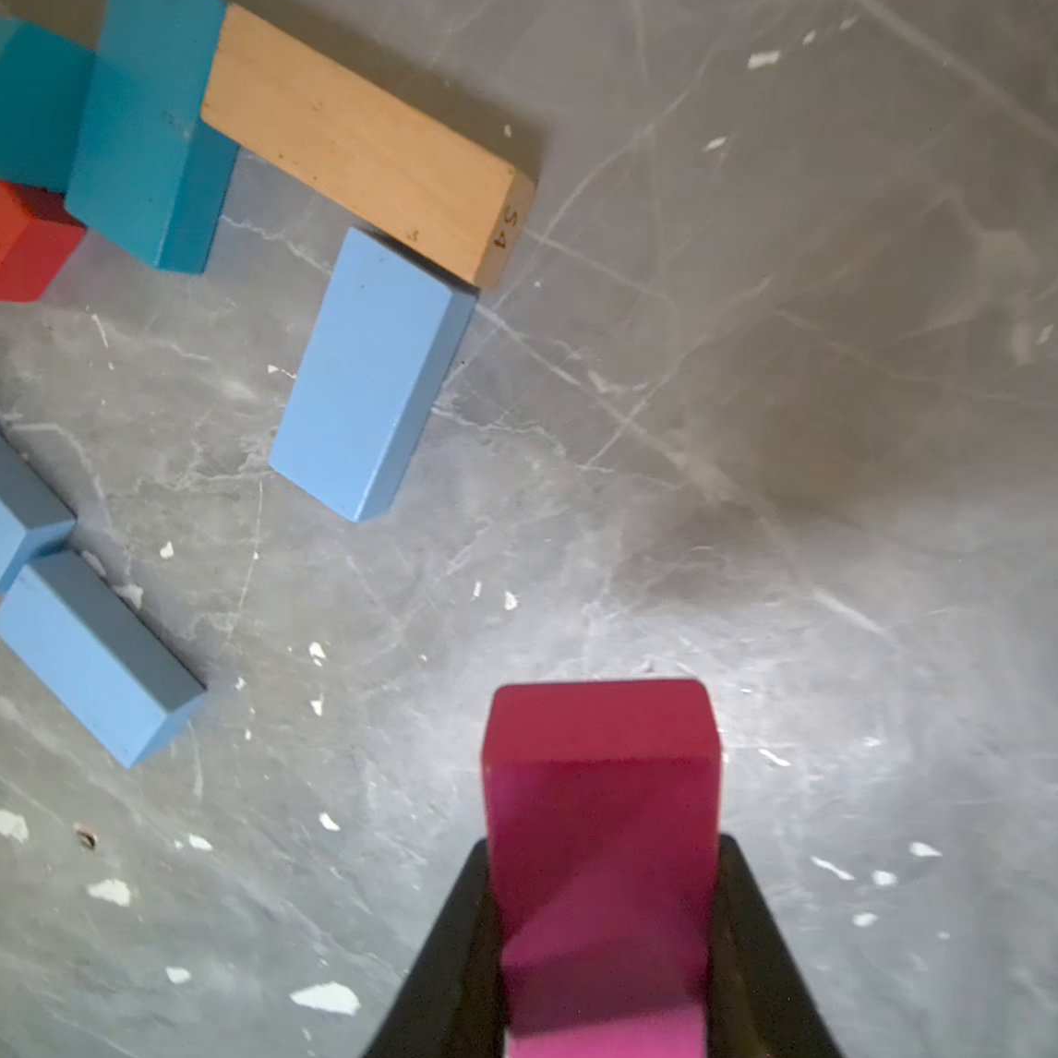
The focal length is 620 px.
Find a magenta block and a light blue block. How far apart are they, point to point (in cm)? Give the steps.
Magenta block: pixel (601, 759), depth ~ 7.2 cm
Light blue block: pixel (66, 620), depth ~ 18.6 cm
Difference in the image plane ~ 15.6 cm
Depth difference = 18.6 - 7.2 = 11.4 cm
Total distance = sqrt(difference in the image plane**2 + depth difference**2) = sqrt(15.6**2 + 11.4**2) = 19.3 cm
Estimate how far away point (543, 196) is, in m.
0.146
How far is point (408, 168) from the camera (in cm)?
13.7
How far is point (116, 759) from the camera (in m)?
0.213
